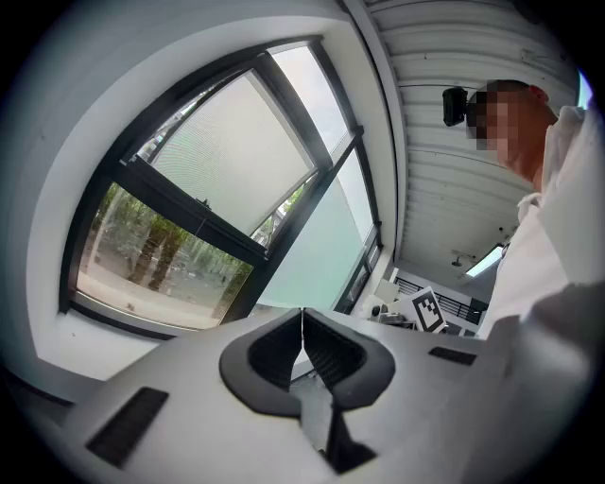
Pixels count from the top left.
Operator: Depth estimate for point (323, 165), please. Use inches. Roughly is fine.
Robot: 38 inches or so.
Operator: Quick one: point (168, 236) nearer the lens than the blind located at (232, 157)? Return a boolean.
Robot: true
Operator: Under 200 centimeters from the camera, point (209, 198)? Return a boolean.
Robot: true
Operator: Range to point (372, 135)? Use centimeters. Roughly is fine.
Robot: Its depth is about 117 centimeters.
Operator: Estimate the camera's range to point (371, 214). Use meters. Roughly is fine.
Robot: It's roughly 2.24 meters from the lens.
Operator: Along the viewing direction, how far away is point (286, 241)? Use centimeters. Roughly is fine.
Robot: The depth is 88 centimeters.
